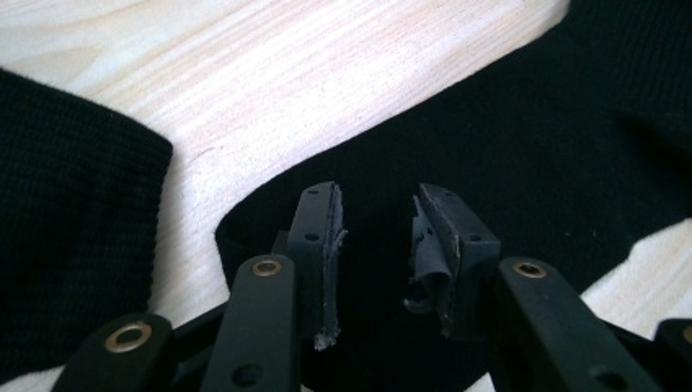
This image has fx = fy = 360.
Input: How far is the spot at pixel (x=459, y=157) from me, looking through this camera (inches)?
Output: 4.4 inches.
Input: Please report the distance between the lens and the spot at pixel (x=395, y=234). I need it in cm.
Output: 9.9 centimetres.
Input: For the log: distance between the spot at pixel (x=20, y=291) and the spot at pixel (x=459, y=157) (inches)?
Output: 4.7 inches.
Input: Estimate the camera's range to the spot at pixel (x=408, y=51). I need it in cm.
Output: 14.5 centimetres.
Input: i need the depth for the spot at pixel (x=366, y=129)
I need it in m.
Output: 0.127 metres.
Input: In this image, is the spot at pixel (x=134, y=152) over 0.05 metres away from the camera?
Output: Yes.
